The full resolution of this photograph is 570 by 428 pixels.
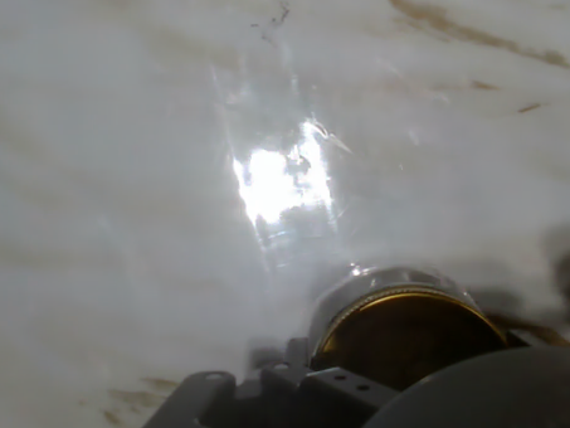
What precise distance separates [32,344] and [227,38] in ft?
0.59

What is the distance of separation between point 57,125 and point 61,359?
11.6 cm

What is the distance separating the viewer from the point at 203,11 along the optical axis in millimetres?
289

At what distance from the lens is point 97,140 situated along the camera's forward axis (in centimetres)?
29.0

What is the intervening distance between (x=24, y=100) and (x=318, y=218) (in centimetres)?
16.0

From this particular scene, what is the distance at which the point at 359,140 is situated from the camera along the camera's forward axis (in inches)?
11.12

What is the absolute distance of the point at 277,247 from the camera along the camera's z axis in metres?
0.28

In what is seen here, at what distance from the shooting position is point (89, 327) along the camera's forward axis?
286 millimetres

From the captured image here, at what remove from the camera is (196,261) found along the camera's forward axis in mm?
285

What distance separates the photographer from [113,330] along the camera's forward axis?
28.6cm

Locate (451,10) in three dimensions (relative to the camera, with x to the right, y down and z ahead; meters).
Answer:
(0.083, -0.101, 0.282)

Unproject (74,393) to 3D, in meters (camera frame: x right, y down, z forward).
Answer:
(-0.103, 0.088, 0.286)

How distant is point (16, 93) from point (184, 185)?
0.10m

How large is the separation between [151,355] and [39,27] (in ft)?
0.57

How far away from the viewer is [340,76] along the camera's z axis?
284mm

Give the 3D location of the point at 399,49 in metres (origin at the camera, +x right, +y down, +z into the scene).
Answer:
(0.057, -0.082, 0.283)

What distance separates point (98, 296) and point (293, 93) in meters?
0.14

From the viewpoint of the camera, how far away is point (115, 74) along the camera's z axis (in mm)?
291
